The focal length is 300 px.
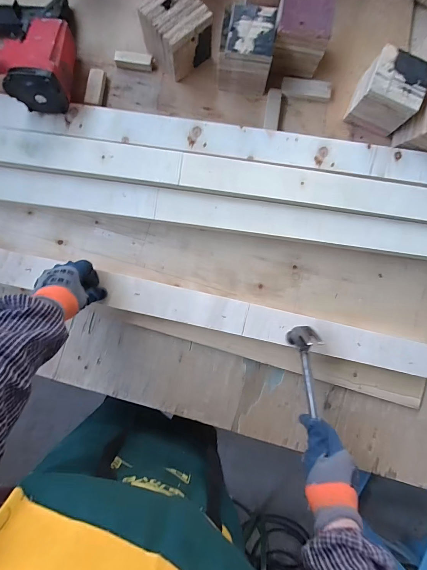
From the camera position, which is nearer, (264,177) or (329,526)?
(329,526)

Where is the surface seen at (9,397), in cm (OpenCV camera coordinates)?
(-21.1, 11.6, 31.8)

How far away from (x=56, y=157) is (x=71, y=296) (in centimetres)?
25.2

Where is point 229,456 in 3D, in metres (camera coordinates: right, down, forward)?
(0.060, 0.630, 1.131)

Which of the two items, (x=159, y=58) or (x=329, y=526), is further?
(x=159, y=58)

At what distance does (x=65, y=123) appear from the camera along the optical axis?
521 mm

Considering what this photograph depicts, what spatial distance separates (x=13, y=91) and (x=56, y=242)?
0.242 m

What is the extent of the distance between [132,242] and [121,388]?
26.9 cm

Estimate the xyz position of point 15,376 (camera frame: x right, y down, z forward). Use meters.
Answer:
(-0.212, 0.097, 0.327)

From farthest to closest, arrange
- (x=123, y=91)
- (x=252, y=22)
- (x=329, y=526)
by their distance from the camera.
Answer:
1. (x=123, y=91)
2. (x=252, y=22)
3. (x=329, y=526)

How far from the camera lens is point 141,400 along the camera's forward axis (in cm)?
56.2

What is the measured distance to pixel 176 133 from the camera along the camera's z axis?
53.0 cm

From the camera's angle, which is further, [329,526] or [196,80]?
[196,80]

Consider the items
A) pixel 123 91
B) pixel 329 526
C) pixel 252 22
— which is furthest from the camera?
pixel 123 91

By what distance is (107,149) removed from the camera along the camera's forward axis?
51.3 centimetres

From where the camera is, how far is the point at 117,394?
0.559 meters

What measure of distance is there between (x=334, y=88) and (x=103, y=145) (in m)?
0.445

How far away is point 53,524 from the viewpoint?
0.188 meters

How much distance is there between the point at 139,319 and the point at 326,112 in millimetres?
524

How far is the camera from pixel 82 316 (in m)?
0.552

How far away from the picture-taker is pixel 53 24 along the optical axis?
0.494 metres

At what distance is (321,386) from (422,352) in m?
0.185

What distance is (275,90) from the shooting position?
1.818ft
